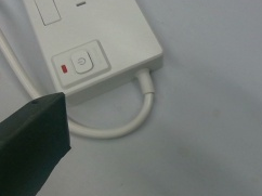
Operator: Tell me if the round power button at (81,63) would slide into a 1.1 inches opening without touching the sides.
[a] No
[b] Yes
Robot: [b]
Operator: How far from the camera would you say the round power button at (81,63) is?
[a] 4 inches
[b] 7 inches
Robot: [b]
